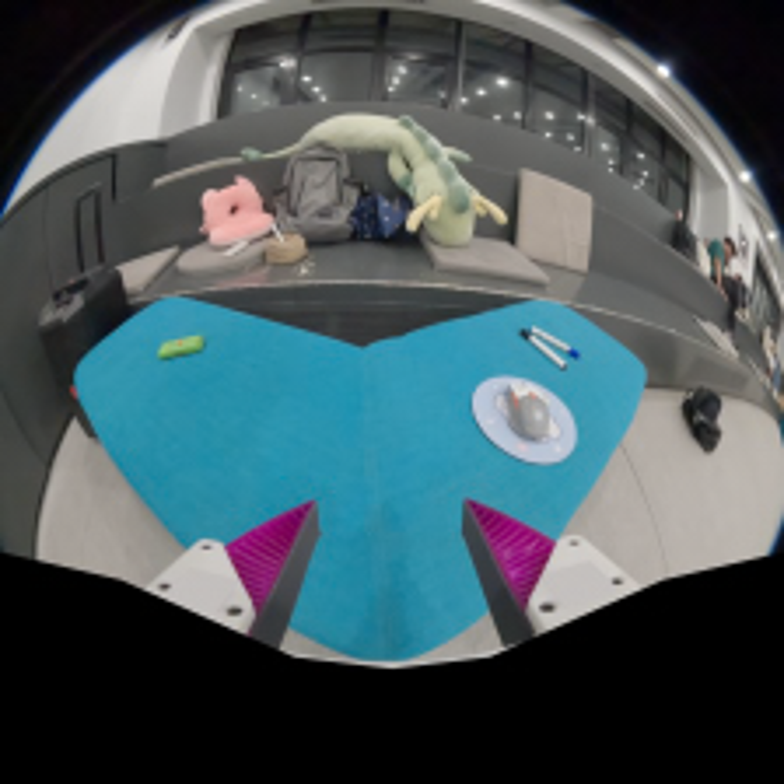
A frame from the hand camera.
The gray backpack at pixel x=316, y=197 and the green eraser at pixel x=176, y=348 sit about 81.6 centimeters from each other.
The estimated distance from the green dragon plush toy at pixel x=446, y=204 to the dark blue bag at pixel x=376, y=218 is 29.7 centimeters.
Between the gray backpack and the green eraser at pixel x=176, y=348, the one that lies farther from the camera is the gray backpack.
